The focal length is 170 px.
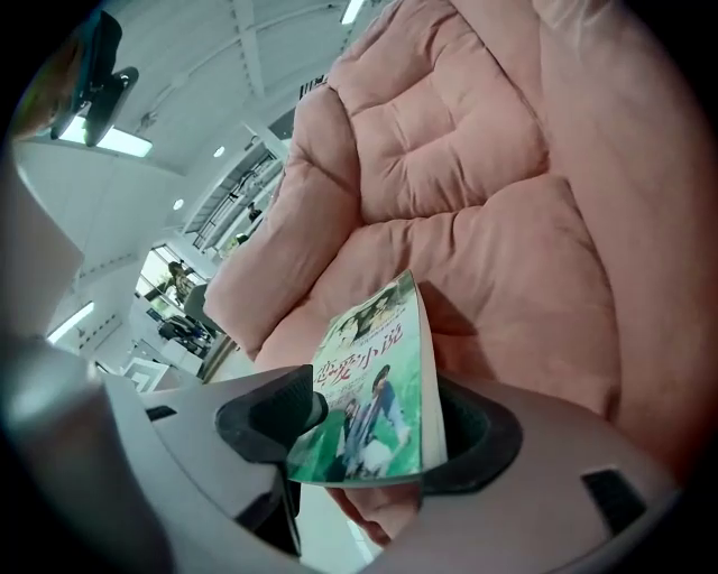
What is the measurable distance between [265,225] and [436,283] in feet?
1.012

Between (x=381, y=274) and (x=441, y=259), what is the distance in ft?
0.282

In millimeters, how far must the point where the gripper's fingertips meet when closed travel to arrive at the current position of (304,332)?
153

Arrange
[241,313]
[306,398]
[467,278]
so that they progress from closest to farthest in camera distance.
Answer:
[306,398]
[467,278]
[241,313]

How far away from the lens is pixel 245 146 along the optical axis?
1825 millimetres

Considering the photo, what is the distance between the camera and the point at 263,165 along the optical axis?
2245mm

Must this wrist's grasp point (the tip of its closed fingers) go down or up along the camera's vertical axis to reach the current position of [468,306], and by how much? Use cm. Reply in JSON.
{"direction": "up", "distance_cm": 3.3}

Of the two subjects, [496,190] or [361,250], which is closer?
[496,190]

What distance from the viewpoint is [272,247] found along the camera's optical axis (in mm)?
267

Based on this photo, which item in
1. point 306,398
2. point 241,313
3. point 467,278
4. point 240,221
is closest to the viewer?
point 306,398

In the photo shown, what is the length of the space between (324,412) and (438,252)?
0.696ft

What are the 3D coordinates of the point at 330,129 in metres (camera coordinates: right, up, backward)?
(-0.073, 0.366, -0.309)

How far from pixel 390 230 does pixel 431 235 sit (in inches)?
2.80

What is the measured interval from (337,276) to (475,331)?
217 millimetres

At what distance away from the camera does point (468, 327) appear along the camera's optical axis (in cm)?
14.6

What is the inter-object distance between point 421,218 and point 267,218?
290 millimetres

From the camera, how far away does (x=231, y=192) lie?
222.7cm

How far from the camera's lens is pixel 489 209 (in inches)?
6.46

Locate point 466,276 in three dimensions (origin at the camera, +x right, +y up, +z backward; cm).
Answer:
(11.1, 1.1, -16.4)

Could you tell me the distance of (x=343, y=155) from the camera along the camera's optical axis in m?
0.325

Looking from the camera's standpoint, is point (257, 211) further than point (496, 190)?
Yes

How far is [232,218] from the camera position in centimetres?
234.1

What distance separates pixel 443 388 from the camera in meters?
0.067

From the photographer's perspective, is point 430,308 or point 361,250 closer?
point 430,308

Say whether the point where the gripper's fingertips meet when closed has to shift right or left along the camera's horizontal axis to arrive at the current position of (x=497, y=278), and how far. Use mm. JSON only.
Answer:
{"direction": "right", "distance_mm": 132}

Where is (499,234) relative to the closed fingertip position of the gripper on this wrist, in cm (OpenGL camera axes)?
(14.6, 10.5, -3.4)

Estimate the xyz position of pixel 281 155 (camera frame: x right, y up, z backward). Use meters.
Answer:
(-1.348, 2.191, -2.262)
